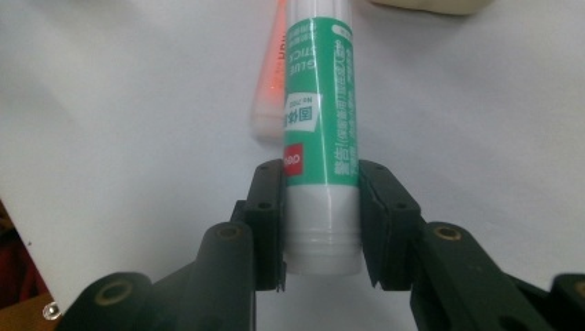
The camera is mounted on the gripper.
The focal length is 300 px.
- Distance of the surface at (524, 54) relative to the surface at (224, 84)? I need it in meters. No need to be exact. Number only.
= 0.16
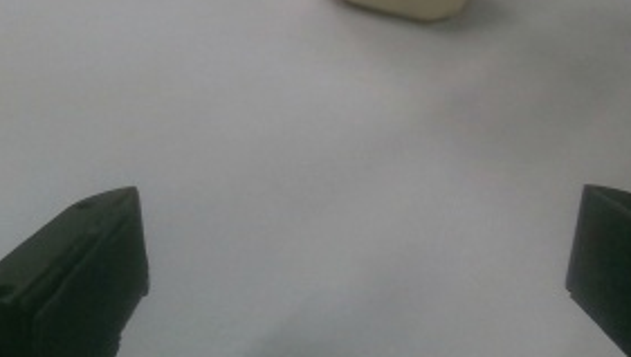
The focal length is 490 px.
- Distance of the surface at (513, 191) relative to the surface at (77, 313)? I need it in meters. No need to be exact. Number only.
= 0.17
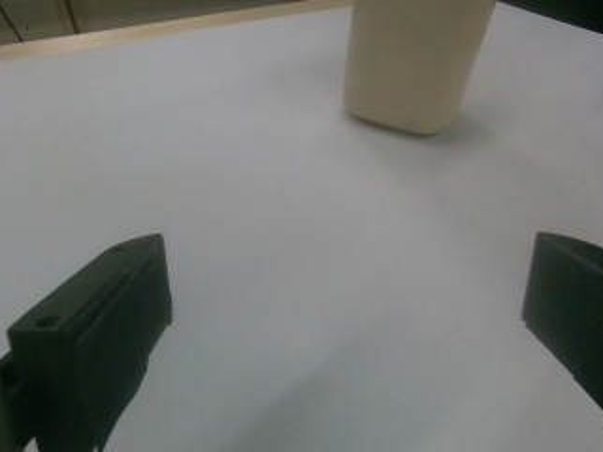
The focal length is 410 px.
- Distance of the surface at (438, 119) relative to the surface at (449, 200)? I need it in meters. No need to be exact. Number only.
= 0.07
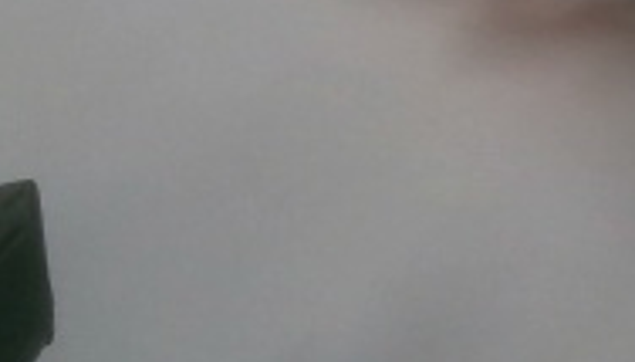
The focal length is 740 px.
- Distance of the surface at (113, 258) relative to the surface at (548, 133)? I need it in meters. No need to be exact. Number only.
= 0.12
